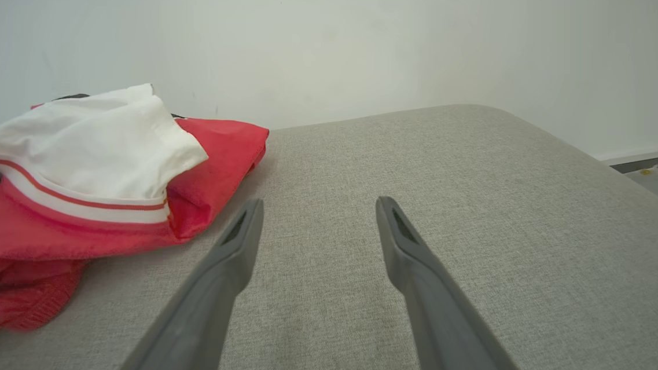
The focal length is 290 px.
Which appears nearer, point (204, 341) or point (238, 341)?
point (204, 341)

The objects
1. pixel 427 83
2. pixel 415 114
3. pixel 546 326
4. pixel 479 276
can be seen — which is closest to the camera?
pixel 546 326

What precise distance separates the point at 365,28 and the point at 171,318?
56.0 centimetres

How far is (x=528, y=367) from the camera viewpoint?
5.31 inches

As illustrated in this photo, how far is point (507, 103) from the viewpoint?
0.60 m

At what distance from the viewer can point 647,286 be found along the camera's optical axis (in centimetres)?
16.1

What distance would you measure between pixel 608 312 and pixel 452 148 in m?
0.20

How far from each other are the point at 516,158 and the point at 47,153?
0.39 meters

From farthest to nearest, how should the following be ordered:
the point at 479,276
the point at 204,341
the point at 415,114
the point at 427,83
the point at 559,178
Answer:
the point at 427,83 → the point at 415,114 → the point at 559,178 → the point at 479,276 → the point at 204,341

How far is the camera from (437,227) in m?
0.22

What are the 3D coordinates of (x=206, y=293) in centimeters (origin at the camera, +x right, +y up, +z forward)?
(-3.1, -2.7, 6.9)

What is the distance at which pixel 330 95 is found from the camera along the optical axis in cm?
57.0

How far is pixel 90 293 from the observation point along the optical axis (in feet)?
0.63

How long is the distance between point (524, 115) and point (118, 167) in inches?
28.83

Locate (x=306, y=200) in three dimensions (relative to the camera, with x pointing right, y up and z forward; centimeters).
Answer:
(-2.0, -1.4, 25.7)

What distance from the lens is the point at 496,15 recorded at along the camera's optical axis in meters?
0.52

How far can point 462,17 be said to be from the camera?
0.52 m

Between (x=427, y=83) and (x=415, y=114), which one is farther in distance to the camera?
(x=427, y=83)

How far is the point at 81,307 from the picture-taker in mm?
185

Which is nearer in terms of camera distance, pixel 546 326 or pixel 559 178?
pixel 546 326

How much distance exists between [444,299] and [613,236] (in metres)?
0.22

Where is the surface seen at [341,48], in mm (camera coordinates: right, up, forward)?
(24, 250, 529)

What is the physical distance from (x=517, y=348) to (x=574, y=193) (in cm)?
16.8
